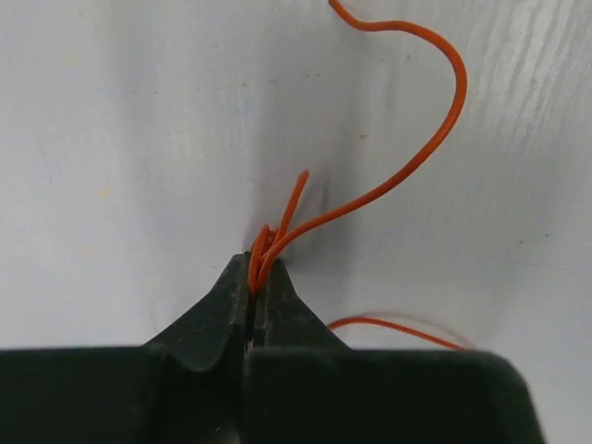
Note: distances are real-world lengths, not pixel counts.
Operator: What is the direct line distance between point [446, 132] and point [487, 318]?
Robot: 6.7 cm.
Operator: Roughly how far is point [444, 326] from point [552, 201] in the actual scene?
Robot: 5.4 cm.
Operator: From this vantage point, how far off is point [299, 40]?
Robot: 11.2 cm.
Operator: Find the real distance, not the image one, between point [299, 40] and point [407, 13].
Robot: 2.6 cm.
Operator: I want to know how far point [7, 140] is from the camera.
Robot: 14.6 cm.
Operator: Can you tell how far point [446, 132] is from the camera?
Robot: 11.3 cm.
